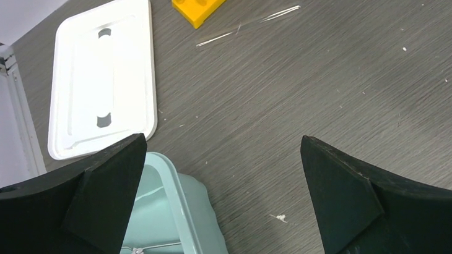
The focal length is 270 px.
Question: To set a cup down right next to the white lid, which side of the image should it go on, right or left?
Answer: left

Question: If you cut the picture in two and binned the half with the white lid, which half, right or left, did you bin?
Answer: left

